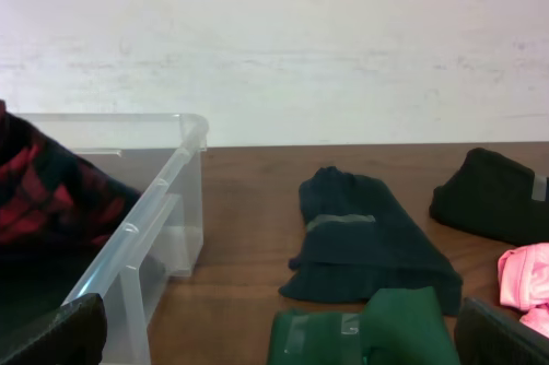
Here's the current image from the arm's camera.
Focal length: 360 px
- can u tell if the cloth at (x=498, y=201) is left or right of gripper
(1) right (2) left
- (1)
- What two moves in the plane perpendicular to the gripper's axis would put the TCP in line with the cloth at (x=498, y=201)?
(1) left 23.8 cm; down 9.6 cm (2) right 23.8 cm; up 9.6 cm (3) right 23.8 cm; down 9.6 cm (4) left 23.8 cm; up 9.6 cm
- (3)
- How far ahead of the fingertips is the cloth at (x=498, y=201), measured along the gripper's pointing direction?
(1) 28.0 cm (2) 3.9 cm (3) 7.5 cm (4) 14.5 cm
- (1)
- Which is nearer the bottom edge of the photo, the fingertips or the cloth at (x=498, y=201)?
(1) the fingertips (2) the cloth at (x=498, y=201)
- (1)
